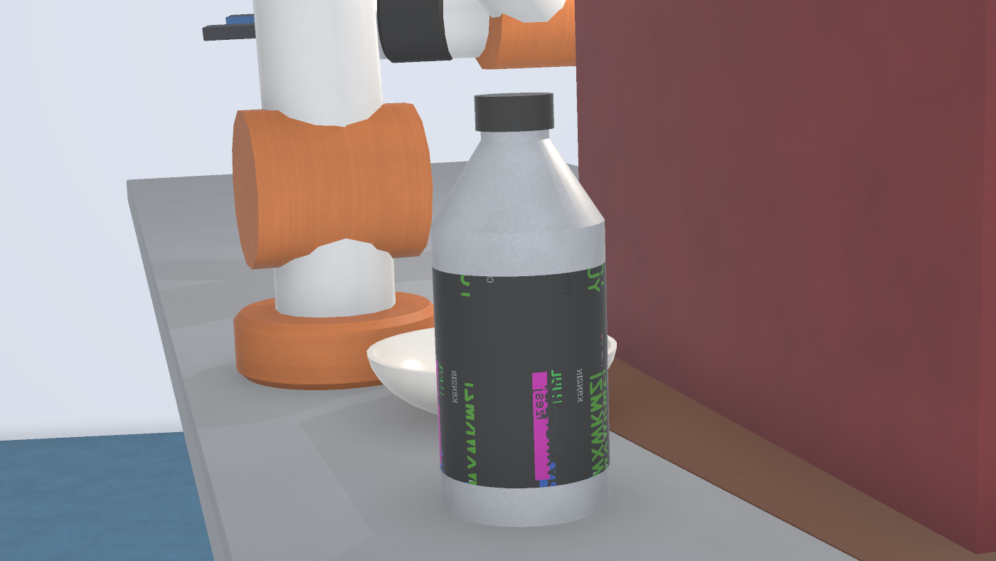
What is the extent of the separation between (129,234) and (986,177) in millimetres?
3389

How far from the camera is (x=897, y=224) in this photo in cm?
55.1

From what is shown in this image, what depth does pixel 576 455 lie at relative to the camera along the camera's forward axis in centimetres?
56.6

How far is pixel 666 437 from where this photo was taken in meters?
0.678

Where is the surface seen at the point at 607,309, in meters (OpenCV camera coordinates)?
(0.062, 0.016, 0.851)

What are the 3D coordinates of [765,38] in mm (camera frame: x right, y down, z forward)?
(113, -102, 640)

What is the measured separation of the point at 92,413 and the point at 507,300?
3401 millimetres

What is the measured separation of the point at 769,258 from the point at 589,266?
124mm

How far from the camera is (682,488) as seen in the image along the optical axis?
23.83 inches

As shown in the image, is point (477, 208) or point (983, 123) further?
point (477, 208)

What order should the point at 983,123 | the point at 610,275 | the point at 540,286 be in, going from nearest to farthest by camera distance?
the point at 983,123 → the point at 540,286 → the point at 610,275

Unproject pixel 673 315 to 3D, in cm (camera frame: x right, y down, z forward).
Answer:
(8.8, 1.7, 76.0)

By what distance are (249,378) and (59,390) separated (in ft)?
10.210

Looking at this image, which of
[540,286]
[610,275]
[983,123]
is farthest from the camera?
[610,275]

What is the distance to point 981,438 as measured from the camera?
0.512 metres

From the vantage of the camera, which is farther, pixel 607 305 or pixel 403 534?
pixel 607 305

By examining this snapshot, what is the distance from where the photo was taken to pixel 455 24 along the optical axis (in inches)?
44.27

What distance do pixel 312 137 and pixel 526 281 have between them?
0.898 ft

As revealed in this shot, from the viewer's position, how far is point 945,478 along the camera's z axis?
0.533 meters

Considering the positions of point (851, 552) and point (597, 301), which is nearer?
point (851, 552)

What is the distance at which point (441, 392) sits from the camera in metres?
0.578

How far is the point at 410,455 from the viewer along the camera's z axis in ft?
2.178

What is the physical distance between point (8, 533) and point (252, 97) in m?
1.209
